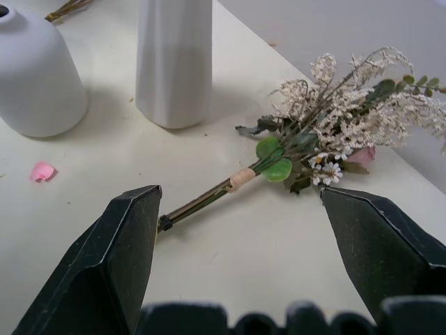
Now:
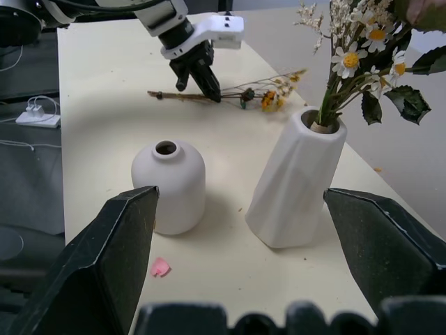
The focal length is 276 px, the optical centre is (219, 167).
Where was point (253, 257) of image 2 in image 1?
[151, 143]
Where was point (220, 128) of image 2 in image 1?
[96, 18]
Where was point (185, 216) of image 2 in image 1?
[56, 108]
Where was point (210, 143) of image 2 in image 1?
[86, 36]
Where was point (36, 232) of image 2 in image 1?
out of view
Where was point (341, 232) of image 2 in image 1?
on the gripper
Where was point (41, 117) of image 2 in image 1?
out of view
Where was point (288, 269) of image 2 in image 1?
[190, 147]
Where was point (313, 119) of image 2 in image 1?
out of view
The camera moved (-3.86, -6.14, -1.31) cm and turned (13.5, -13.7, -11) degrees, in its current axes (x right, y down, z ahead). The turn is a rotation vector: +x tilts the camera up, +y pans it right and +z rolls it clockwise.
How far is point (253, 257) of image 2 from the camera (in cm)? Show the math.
Match in image 1: (151, 143)
Lens distortion: small
With the camera's turn undone = (151, 143) rotated by (-13.5, 13.7, 11) degrees = (218, 202)
Disparity in y = 202 − 257 = -55 px
Pixels from centre = 202 − 167 = 35 px
Depth = (focal length × move down − pixels from centre × move ahead) / disparity = (276 × (-6.14) − 35 × (-1.31)) / (-55) = (-1694.64 − (-45.85)) / (-55) = -1648.79 / (-55) = 30.0 cm
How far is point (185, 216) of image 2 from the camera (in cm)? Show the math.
Match in image 1: (56, 108)
Lens distortion: small
With the camera's turn undone = (56, 108) rotated by (-13.5, 13.7, 11) degrees = (145, 156)
Disparity in y = 156 − 216 = -60 px
Pixels from centre = 156 − 167 = -11 px
Depth = (focal length × move down − pixels from centre × move ahead) / disparity = (276 × (-6.14) − (-11) × (-1.31)) / (-60) = (-1694.64 − 14.41) / (-60) = -1709.05 / (-60) = 28.5 cm
